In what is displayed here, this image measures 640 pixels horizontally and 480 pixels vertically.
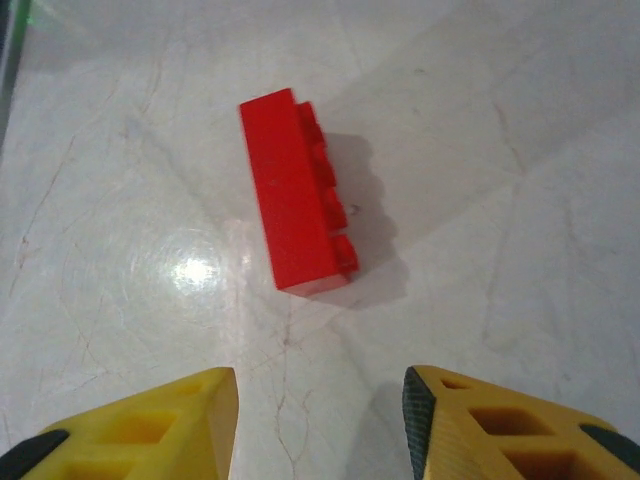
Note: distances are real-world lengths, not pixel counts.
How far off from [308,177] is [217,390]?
2.64 inches

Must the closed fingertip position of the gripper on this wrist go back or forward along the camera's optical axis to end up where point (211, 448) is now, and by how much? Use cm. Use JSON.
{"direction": "back", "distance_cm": 2.1}

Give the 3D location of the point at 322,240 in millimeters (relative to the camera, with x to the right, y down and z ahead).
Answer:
(2, 0, 115)

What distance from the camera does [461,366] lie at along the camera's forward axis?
0.128 m

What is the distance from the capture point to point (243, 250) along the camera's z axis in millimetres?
154

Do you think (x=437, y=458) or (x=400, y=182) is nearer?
(x=437, y=458)

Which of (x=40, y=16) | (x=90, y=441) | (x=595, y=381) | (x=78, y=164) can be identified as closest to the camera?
(x=90, y=441)

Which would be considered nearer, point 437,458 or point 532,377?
point 437,458

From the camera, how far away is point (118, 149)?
0.582ft

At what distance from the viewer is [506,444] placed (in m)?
0.058

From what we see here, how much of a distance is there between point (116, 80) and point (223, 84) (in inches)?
2.24

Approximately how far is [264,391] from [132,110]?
138 millimetres

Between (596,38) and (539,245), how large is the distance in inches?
3.13

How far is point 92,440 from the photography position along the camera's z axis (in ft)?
0.199

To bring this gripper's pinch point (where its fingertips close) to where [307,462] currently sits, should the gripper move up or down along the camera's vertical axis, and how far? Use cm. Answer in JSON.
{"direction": "down", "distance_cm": 4.0}

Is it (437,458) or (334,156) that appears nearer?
(437,458)

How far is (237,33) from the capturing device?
6.93 inches

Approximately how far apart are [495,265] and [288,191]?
74 mm

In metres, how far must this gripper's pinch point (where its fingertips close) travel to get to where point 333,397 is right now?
0.046

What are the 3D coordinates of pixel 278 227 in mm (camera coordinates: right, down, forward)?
(-11, -4, 119)

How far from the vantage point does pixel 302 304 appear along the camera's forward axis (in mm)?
144

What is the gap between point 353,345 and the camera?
13.7cm

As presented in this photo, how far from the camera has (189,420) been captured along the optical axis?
0.217 ft

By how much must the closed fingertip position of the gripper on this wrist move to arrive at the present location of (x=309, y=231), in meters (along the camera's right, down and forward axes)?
(-0.003, -0.038, 0.024)

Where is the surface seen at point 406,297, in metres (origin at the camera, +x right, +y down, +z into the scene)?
(0.032, 0.019, 0.137)

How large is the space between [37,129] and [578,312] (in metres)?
0.243

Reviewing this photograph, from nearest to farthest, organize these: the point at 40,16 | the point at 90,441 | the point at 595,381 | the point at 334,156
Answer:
the point at 90,441
the point at 595,381
the point at 334,156
the point at 40,16
